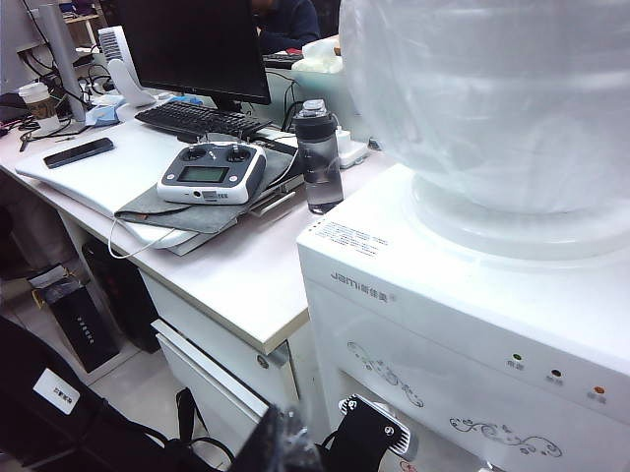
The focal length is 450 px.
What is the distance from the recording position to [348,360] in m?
0.44

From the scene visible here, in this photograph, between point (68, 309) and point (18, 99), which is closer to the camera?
point (68, 309)

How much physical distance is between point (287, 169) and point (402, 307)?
0.57m

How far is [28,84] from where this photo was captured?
58.63 inches

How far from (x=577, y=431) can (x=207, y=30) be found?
102.0 centimetres

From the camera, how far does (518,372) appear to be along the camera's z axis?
29.8 cm

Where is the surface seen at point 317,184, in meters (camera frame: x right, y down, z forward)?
(-0.006, -0.092, 0.816)

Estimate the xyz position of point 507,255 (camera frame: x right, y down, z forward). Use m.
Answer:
(0.140, 0.015, 0.337)

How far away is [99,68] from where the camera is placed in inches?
75.71

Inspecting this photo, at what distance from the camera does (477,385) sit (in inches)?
12.96

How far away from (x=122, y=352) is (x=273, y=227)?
3.565ft

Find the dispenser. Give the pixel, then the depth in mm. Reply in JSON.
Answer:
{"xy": [443, 295], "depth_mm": 318}

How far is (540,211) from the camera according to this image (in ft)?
1.06

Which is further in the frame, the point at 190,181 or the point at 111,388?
the point at 111,388

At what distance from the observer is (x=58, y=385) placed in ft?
0.89

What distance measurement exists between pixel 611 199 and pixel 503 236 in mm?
72

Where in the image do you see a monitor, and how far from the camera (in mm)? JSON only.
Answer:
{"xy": [197, 44], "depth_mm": 1059}

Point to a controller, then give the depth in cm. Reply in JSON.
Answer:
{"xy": [213, 174], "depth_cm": 78.7}

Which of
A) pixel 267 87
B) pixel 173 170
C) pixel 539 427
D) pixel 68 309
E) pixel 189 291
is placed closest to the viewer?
pixel 539 427

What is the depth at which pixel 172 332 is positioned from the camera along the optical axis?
0.91 meters
